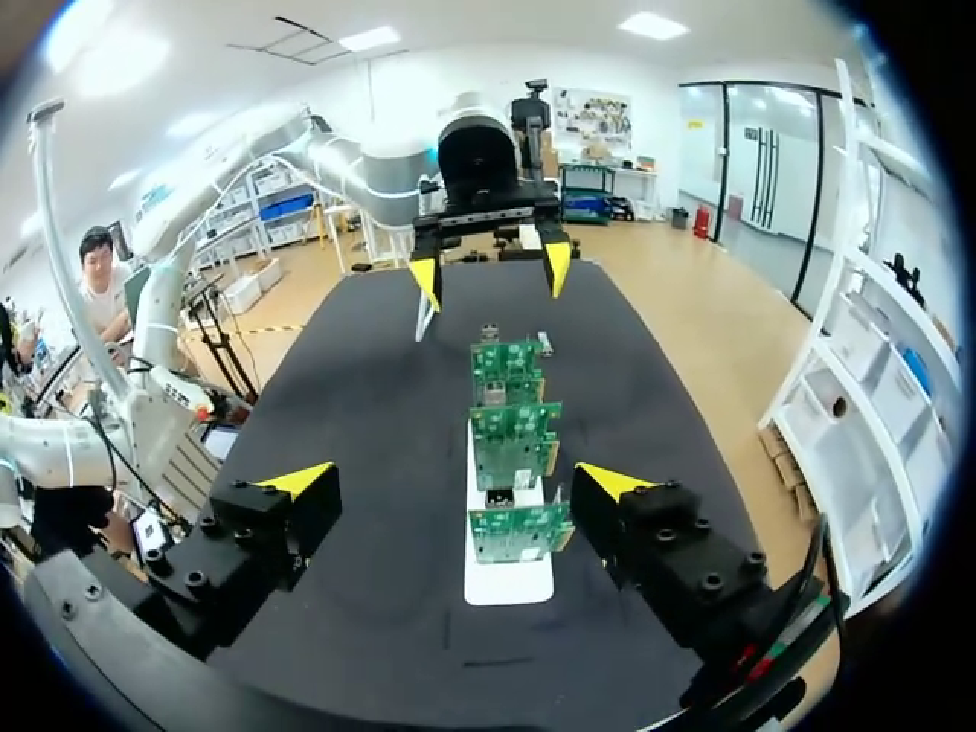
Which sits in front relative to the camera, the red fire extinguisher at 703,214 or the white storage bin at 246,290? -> The white storage bin sits closer.
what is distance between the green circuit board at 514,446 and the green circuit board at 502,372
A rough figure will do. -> It's about 75 mm.
